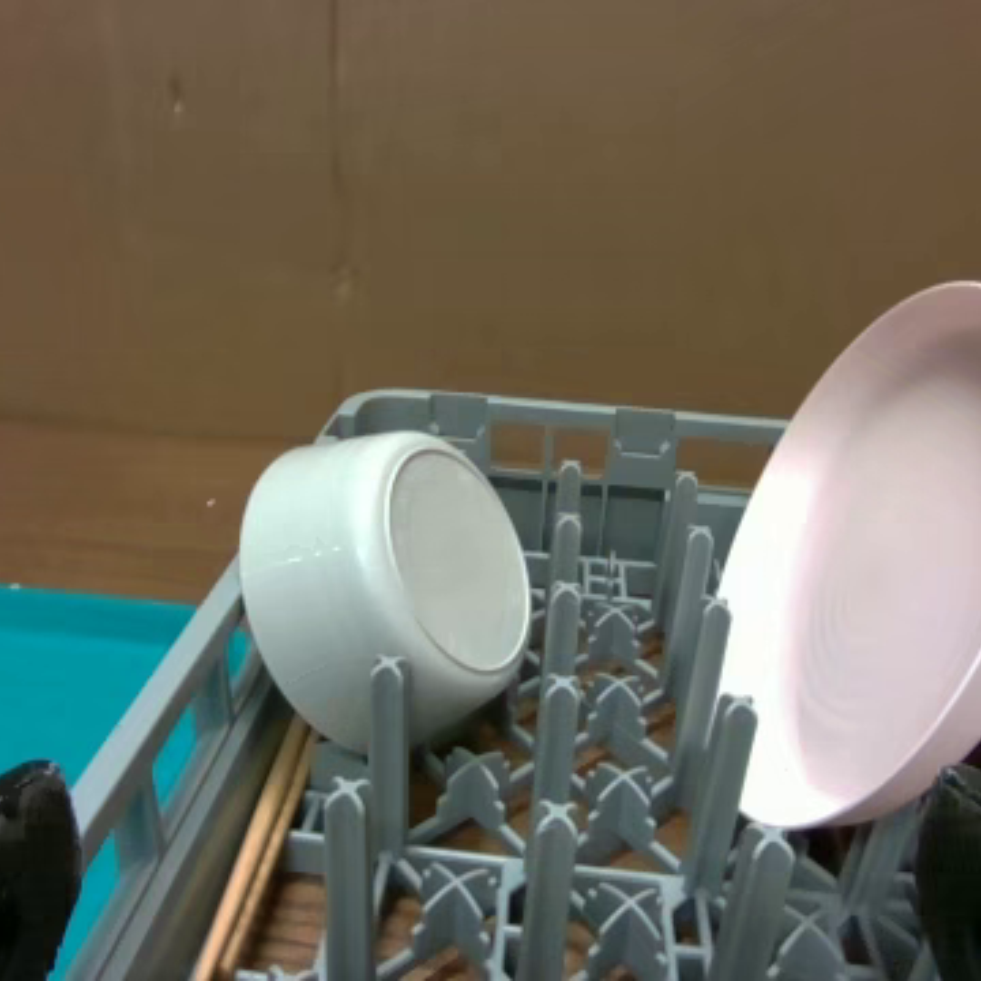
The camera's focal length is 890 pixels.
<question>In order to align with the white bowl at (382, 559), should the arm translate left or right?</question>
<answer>left</answer>
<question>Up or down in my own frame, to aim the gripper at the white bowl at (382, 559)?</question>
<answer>down</answer>
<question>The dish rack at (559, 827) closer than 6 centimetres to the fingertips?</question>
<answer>no</answer>
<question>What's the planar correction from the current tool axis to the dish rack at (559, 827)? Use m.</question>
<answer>0.015 right / 0.084 down</answer>
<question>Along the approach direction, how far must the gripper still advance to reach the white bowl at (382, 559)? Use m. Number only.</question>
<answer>0.164</answer>
